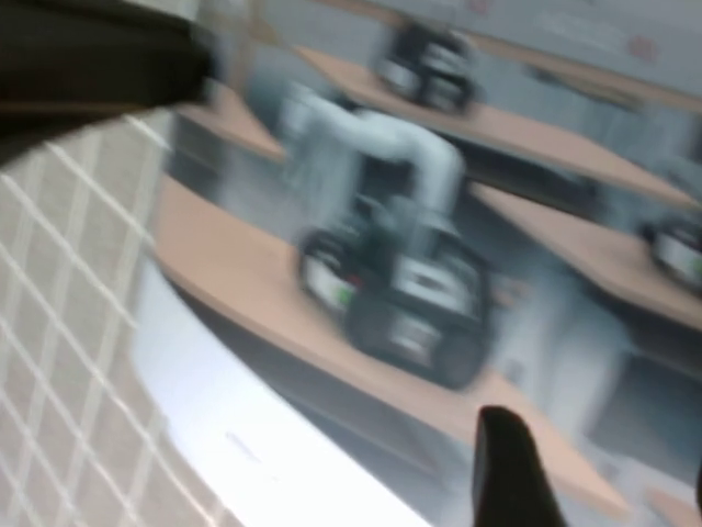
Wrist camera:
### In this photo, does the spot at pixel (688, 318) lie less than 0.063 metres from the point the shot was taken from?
no

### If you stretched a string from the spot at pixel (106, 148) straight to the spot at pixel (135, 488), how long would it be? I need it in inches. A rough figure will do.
6 inches

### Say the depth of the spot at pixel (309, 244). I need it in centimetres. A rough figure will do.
The spot at pixel (309, 244) sits about 19 centimetres away.

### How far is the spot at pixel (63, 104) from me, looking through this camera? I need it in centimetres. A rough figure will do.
Its depth is about 18 centimetres.

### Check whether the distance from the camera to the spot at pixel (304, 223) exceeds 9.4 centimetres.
yes

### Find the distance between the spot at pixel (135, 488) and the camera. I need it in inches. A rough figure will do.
Roughly 12 inches from the viewpoint.

